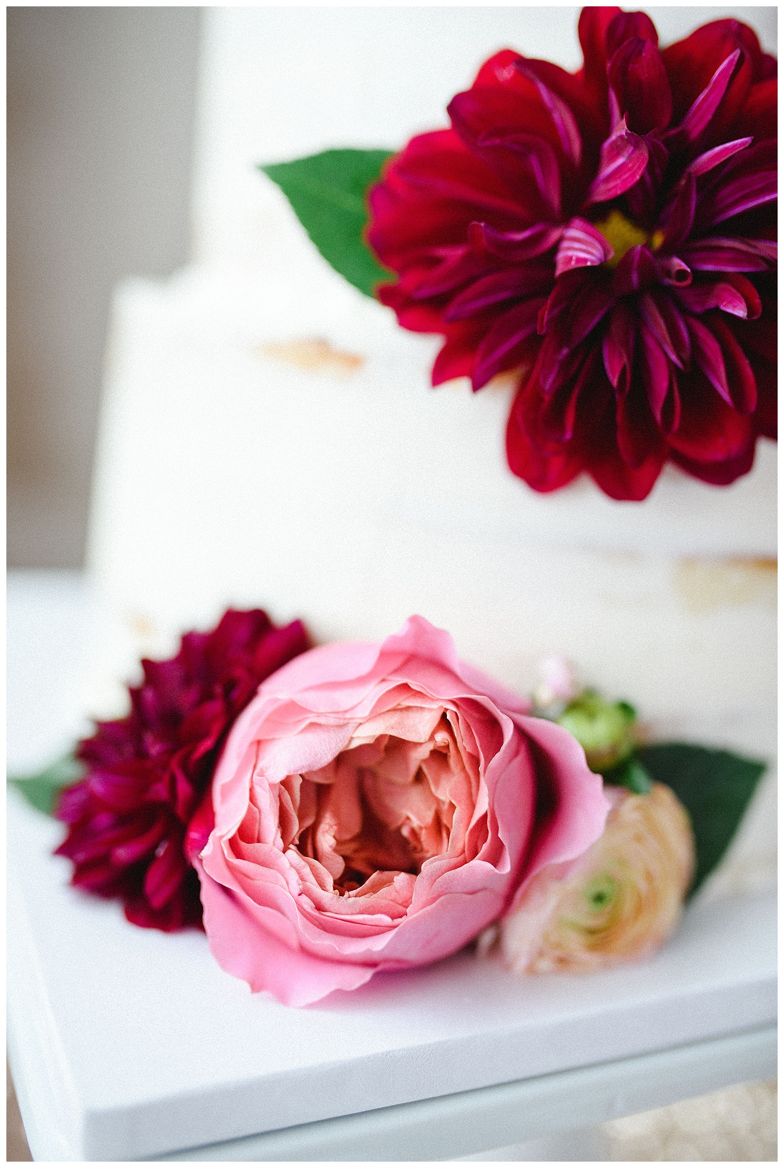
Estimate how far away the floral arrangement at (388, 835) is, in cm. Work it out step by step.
Opposite edges: (127, 693), (663, 944)
Physical size: about 14.1 cm
Size in the image = sqrt((663 - 127)^2 + (944 - 693)^2) = 592 px
Focal length: about 1140 px
Distance from the camera = focal length * physical size / size in the image = 1140 * 14.1 / 592 = 27.2 cm
